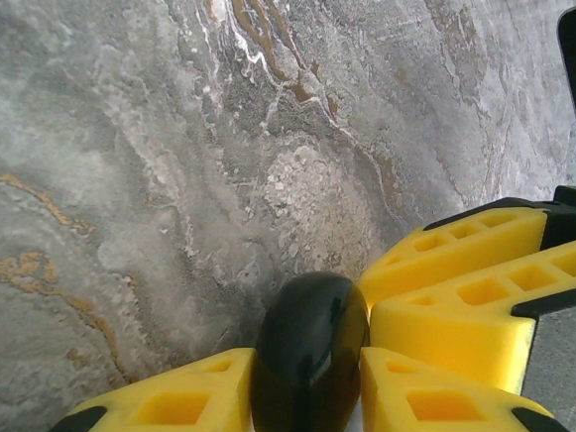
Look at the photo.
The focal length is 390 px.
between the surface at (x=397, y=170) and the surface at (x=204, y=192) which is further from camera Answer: surface at (x=397, y=170)
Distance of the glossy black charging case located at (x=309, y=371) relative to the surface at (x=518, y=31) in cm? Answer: 30.9
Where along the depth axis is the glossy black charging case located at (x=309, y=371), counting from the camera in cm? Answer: 7.7
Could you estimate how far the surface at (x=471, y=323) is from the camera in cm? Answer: 8.3
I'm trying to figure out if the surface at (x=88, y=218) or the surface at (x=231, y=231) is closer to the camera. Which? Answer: surface at (x=88, y=218)
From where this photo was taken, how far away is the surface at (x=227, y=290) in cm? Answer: 9.5
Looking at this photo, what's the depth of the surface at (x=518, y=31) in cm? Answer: 27.9
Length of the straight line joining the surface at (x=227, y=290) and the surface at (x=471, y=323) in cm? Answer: 5.6
